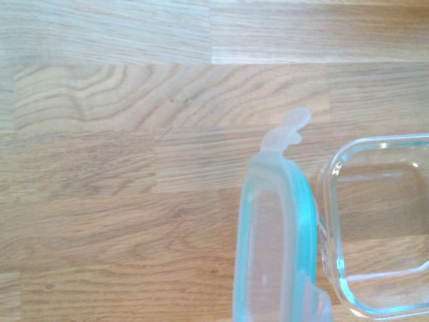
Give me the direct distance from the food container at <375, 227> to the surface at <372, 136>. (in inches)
Around 3.1 in
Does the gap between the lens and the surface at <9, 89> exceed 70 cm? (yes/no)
No
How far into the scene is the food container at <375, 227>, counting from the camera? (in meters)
Around 0.342 m
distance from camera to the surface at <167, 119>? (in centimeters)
Around 31.7 cm
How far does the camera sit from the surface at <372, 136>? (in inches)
Around 13.7 in
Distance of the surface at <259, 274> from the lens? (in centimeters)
Around 31.4 cm
